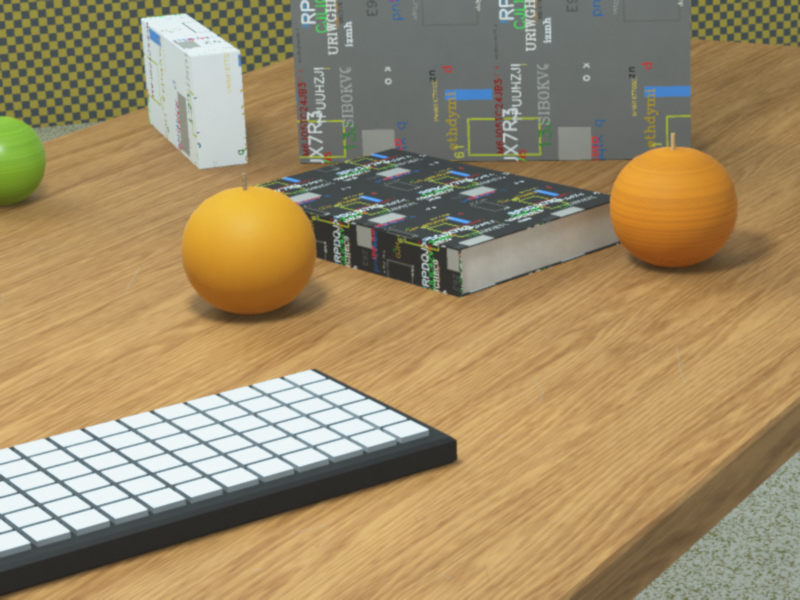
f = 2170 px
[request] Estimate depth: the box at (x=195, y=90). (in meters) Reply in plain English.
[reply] It's 1.60 metres away.
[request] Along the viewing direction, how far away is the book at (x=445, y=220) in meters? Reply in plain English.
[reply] It's 1.35 metres away.
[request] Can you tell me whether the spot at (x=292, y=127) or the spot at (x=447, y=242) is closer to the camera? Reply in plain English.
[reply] It's the spot at (x=447, y=242).
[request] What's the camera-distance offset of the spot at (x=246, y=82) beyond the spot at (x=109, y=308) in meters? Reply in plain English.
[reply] 0.60 metres more distance.
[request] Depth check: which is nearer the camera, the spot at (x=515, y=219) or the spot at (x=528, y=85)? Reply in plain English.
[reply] The spot at (x=515, y=219), it seems.
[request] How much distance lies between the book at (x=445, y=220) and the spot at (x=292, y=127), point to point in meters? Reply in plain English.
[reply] Just about 0.42 metres.
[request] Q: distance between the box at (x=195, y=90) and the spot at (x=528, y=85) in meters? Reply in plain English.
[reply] About 0.25 metres.
